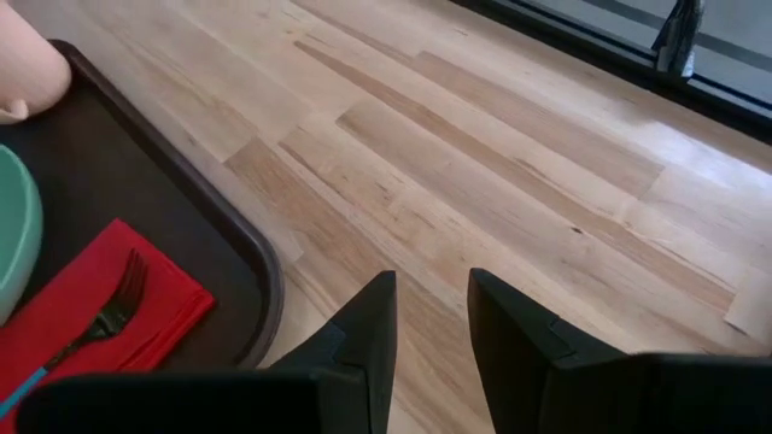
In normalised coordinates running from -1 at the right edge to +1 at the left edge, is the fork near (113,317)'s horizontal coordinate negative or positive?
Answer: positive
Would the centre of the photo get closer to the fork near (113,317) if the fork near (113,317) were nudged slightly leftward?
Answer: no
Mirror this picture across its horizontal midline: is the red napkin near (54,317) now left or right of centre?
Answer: left
